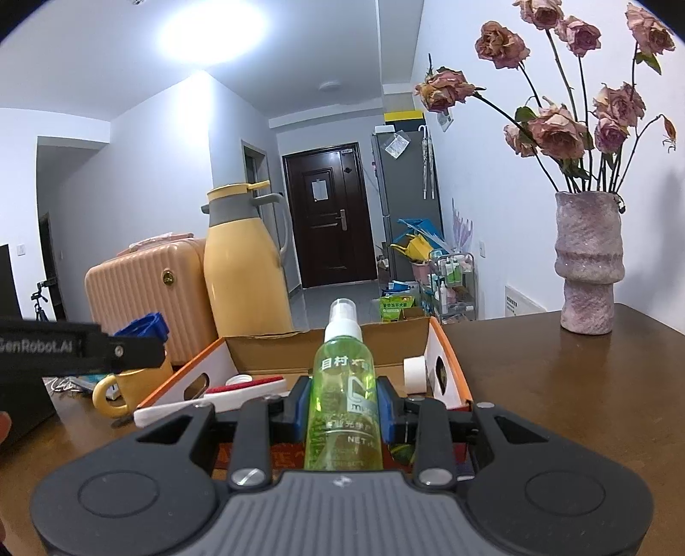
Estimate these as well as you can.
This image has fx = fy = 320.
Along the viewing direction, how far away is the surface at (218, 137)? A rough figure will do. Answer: About 263 centimetres from the camera.
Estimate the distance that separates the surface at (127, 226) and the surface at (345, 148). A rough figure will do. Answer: Estimated: 320 centimetres.
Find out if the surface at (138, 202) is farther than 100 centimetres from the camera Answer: Yes.
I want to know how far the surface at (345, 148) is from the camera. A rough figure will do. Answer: It's roughly 434 centimetres from the lens.
